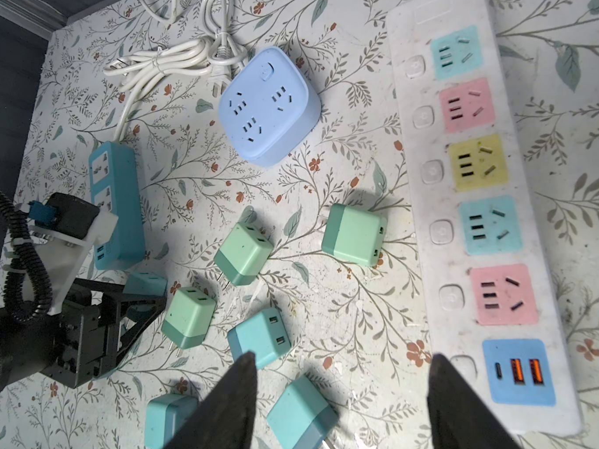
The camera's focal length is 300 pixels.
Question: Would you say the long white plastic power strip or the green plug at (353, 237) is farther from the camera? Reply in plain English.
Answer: The green plug is further.

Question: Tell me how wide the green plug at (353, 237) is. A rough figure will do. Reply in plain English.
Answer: Approximately 5cm.

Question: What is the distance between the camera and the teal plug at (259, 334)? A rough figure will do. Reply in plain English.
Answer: That's 26cm.

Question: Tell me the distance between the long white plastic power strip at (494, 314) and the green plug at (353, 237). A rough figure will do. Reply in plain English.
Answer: Roughly 11cm.

